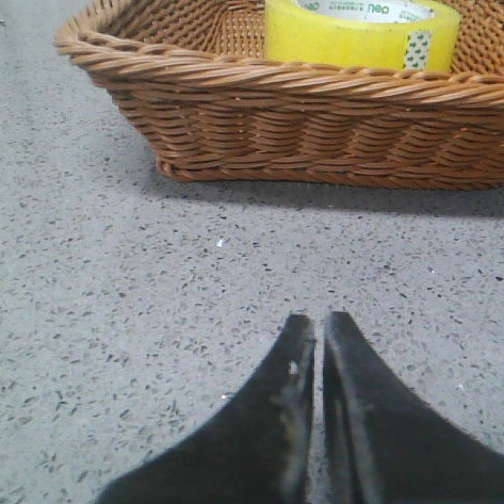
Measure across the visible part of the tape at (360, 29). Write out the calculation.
Physical span ~ 10.4 cm
Edges: (265, 24), (458, 34)
Span in the image = sqrt((458 - 265)**2 + (34 - 24)**2) = 193 px
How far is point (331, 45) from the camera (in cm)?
25.7
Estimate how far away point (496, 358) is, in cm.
17.7
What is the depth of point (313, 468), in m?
0.14
